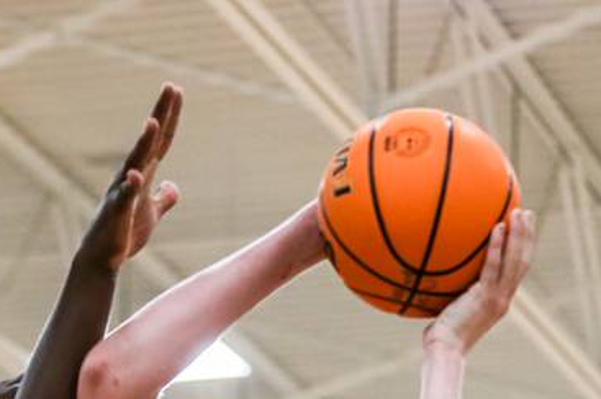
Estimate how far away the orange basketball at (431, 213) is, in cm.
312.3
